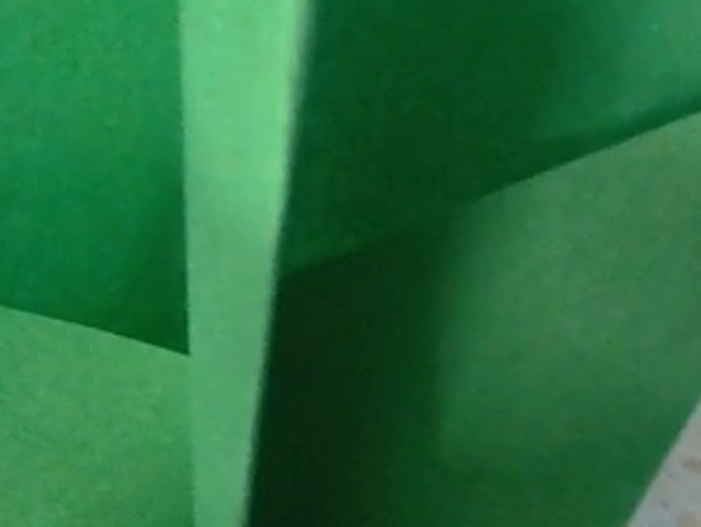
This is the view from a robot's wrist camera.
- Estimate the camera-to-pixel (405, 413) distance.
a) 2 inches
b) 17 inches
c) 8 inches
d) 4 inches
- d)
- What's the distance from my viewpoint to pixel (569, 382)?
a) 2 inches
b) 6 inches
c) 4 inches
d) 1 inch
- c)
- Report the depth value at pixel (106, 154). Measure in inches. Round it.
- 4 inches.
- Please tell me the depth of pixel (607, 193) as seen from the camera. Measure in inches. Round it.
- 4 inches.
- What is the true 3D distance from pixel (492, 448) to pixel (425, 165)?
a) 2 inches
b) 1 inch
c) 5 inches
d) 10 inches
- b)
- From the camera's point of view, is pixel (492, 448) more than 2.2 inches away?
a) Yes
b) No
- a)
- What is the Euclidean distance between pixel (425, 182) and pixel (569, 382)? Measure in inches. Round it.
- 1 inch.
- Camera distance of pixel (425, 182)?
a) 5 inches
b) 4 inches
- b)
